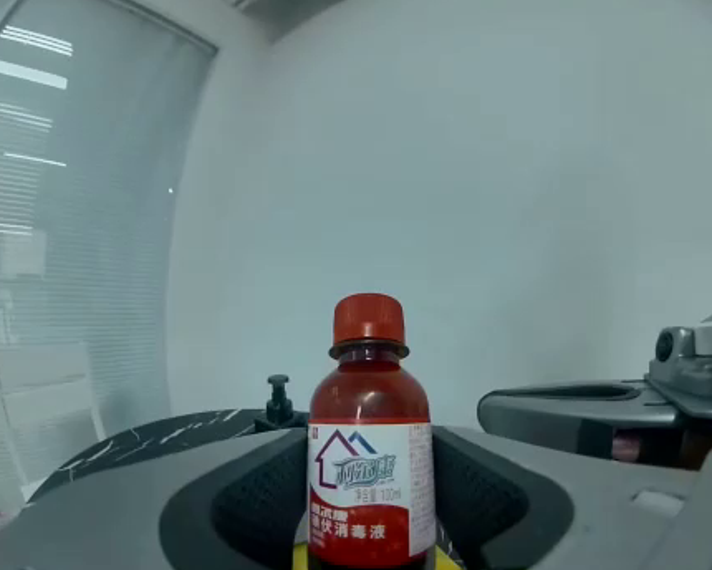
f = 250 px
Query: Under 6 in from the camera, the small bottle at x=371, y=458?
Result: Yes.
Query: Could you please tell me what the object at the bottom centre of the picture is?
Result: It is a small plastic bottle of disinfectant with a red cap and a red and white label.
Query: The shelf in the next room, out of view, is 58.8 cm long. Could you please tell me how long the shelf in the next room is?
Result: 58.8 cm
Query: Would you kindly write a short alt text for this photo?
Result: Wrist-camera view of a gripper in an office
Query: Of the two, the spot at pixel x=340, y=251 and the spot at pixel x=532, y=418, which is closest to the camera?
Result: I'd say the spot at pixel x=532, y=418.
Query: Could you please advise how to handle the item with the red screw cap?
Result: Keep it upright and grip it gently.
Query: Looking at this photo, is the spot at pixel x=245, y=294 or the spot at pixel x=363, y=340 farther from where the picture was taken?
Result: The spot at pixel x=245, y=294 sits farther back.
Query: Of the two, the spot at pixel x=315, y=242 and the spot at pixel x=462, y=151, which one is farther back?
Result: The spot at pixel x=315, y=242 lies farther out.
